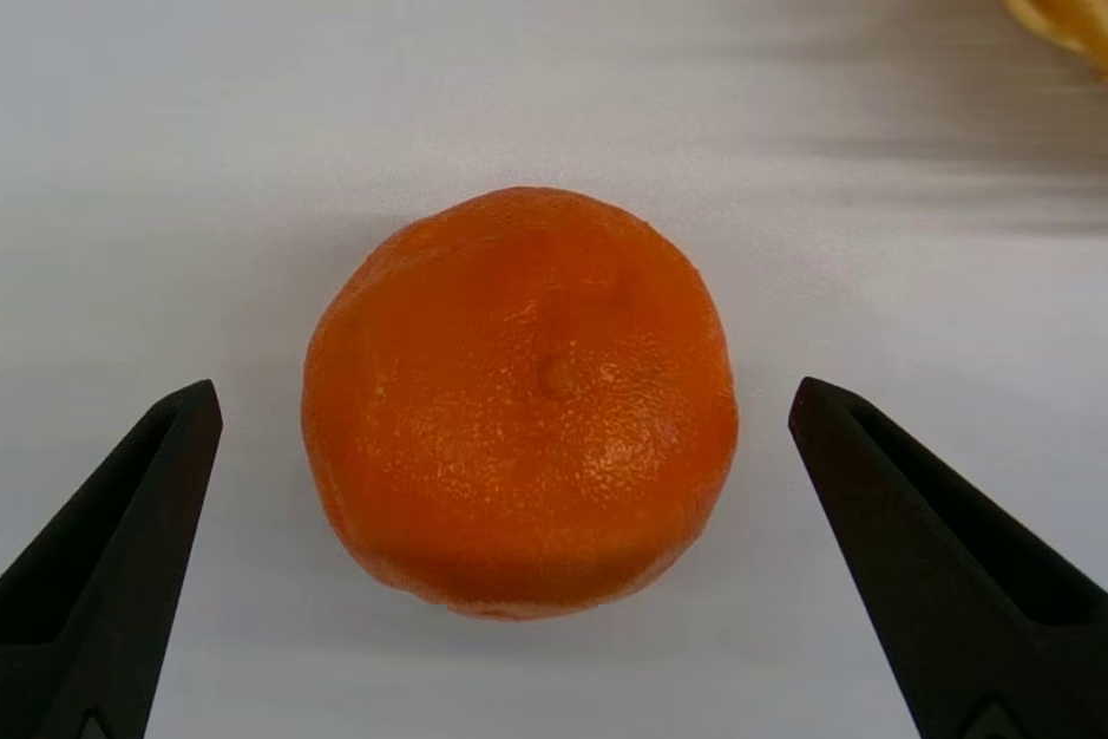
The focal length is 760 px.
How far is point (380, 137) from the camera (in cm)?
16.9
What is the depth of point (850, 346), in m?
0.17
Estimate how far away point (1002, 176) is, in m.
0.16
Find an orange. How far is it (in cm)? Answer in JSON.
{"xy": [518, 399], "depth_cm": 10.6}
